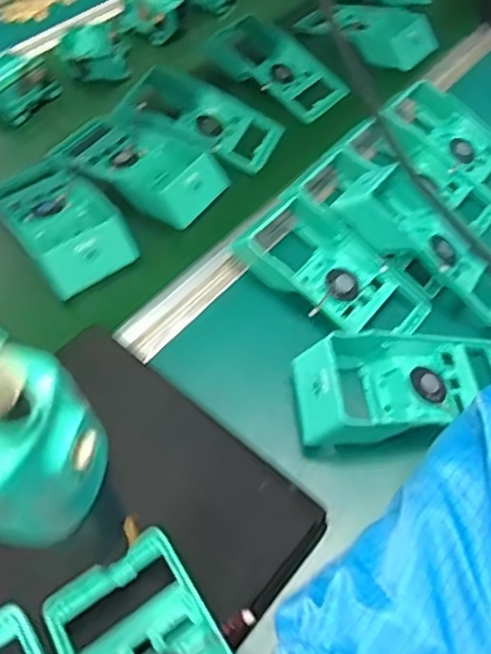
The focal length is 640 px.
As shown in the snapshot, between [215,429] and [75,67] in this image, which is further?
[75,67]

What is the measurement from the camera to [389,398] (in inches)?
21.46

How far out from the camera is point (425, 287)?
599 millimetres

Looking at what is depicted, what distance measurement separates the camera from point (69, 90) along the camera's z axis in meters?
0.78

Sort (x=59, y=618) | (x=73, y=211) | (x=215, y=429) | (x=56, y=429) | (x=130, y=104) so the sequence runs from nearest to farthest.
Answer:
1. (x=56, y=429)
2. (x=59, y=618)
3. (x=215, y=429)
4. (x=73, y=211)
5. (x=130, y=104)

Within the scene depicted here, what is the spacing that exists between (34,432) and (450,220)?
0.54 metres

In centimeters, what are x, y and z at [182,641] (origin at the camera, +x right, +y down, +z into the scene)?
(-3.5, 18.4, 41.4)

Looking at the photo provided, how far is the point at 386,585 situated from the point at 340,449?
22.7cm

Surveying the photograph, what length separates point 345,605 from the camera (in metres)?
0.30

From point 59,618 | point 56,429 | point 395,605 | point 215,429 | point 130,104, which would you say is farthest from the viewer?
point 130,104

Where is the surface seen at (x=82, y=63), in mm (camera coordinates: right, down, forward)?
(-201, -325, 771)

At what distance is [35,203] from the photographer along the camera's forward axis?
672 mm

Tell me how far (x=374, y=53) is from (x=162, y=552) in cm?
63.7

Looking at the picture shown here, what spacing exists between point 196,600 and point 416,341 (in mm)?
267

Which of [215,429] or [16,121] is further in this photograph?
[16,121]

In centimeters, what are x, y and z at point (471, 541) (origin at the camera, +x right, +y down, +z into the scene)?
(10.8, 10.1, 31.0)

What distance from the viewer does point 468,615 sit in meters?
0.30

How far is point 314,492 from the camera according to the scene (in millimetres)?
676

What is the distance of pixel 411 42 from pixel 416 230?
329 mm

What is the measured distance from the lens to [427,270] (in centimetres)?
58.8

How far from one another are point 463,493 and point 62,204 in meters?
0.49

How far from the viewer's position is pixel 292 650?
310 millimetres

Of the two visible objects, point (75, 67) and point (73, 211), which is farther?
point (75, 67)
